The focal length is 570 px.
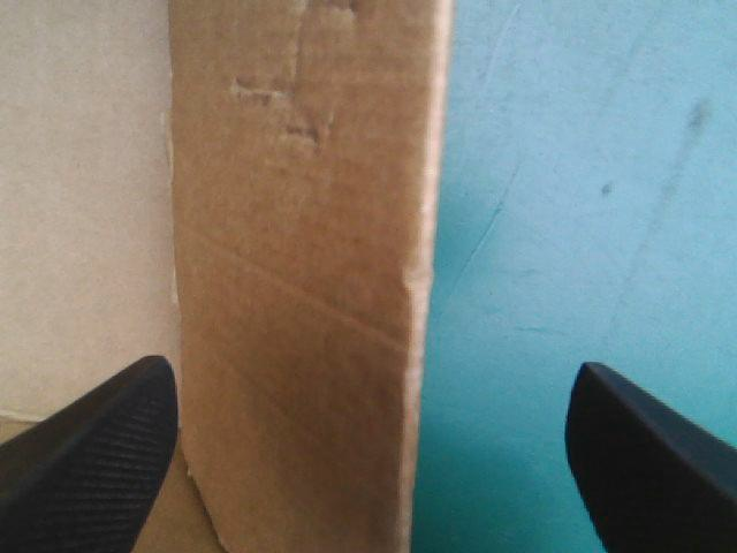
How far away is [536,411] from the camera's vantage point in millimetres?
212

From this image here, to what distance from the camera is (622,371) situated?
20.9cm

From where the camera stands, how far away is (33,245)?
19.2 centimetres

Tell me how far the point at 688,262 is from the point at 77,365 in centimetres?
21.7

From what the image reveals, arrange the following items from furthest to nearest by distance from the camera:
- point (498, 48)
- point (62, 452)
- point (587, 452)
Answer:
point (498, 48)
point (587, 452)
point (62, 452)

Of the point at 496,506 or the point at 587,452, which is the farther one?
the point at 496,506

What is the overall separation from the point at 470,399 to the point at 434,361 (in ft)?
0.066

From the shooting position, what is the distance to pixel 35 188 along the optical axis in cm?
18.8

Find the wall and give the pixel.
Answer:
[305, 289]

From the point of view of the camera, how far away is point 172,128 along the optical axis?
0.182 metres

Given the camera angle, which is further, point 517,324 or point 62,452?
point 517,324

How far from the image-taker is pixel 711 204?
19.6 cm

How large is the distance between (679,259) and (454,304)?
80 millimetres

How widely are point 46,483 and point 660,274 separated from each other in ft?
0.634

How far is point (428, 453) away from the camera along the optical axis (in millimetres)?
216

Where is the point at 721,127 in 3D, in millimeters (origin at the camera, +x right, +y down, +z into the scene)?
(118, -41, 191)

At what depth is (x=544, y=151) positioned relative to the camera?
193mm

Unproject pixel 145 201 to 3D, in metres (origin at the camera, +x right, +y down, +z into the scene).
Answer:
(-0.074, -0.016, 0.191)
